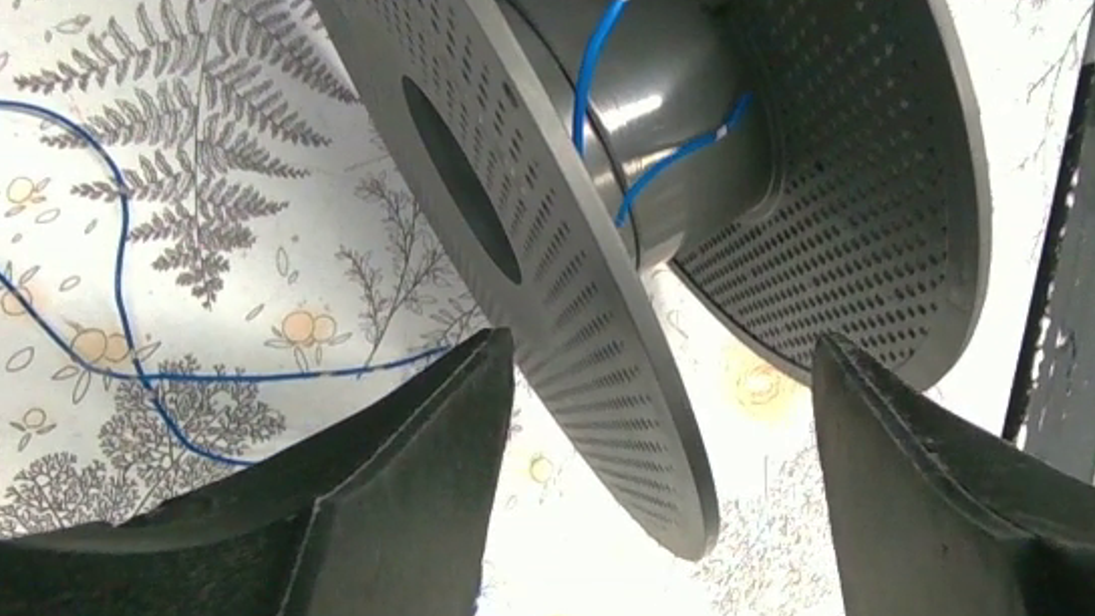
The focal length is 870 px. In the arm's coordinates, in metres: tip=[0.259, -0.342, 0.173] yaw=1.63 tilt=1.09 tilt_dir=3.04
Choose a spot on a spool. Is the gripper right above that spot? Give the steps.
Spool: pixel (812, 222)
Going straight down, the gripper lands at: (532, 374)
Error right in the picture: about 0.045 m
Error up in the picture: about 0.031 m
Picture right, in the arm's axes = (cos(yaw), sin(yaw)) = (cos(1.63), sin(1.63)) = (-0.059, 0.998)
Picture up, in the arm's axes = (-sin(yaw), cos(yaw)) = (-0.998, -0.059)
Move = error right * picture right + error up * picture up = 0.045 * (-0.059, 0.998) + 0.031 * (-0.998, -0.059) = (-0.034, 0.043) m
Goal = tip + move = (0.259, -0.342) + (-0.034, 0.043) = (0.225, -0.299) m
Length of the move = sqrt((-0.034)^2 + 0.043^2) = 0.055 m
Lined up (within 0.02 m)? 0.055 >= 0.02, so no
